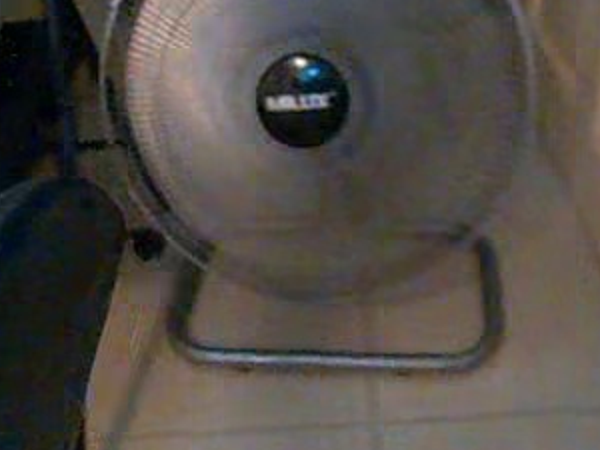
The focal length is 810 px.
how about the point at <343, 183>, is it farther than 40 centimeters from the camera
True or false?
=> True.
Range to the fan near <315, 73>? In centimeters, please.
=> 75.2 centimeters.
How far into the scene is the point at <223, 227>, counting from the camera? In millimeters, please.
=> 840 millimeters.
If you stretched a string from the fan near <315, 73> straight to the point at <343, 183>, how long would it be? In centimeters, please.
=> 11.2 centimeters.
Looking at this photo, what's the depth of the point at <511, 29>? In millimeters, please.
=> 732 millimeters.
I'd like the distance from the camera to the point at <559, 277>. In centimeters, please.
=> 98.3 centimeters.
